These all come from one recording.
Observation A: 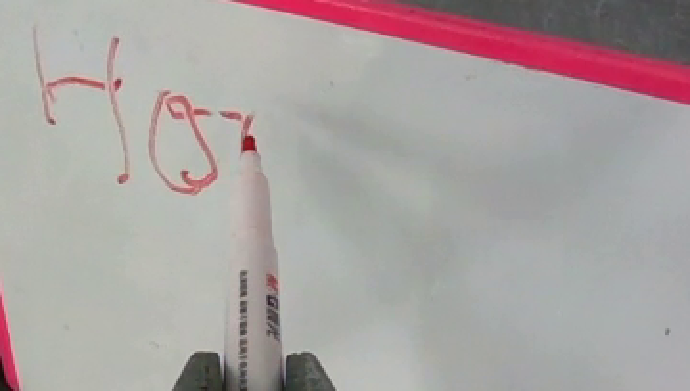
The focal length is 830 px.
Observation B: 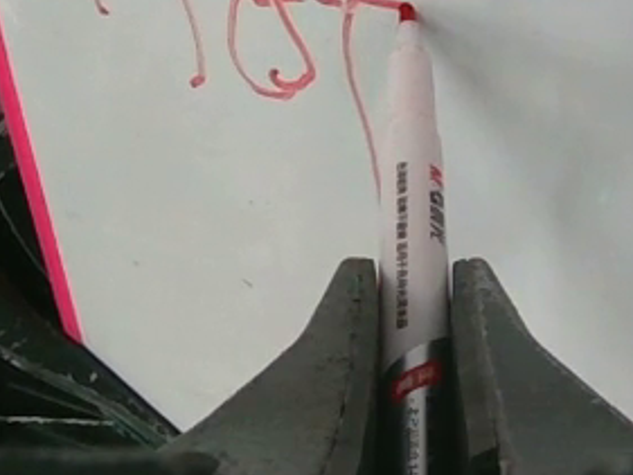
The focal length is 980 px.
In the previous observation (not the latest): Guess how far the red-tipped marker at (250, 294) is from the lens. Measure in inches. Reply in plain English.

The distance between the lens and the red-tipped marker at (250, 294) is 5.4 inches.

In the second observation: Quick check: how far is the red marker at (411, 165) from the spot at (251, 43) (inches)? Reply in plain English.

The Euclidean distance from the red marker at (411, 165) to the spot at (251, 43) measures 2.9 inches.

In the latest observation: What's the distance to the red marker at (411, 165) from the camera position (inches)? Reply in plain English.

The distance between the lens and the red marker at (411, 165) is 5.6 inches.

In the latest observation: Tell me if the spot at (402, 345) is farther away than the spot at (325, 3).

no

